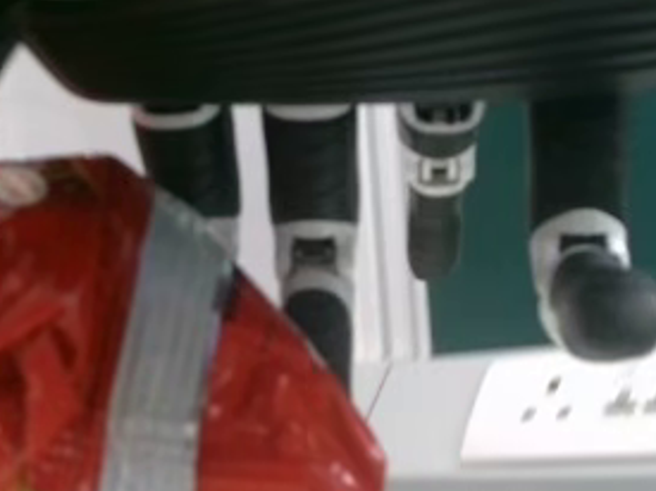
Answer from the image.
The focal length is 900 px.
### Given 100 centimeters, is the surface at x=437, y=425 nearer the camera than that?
yes

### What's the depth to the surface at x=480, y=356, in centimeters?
roughly 56.3 centimeters

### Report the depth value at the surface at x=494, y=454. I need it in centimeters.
roughly 46.7 centimeters

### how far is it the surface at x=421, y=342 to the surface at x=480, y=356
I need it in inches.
roughly 2.1 inches

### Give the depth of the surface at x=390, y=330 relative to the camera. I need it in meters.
roughly 0.615 meters

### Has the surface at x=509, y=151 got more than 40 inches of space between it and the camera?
no

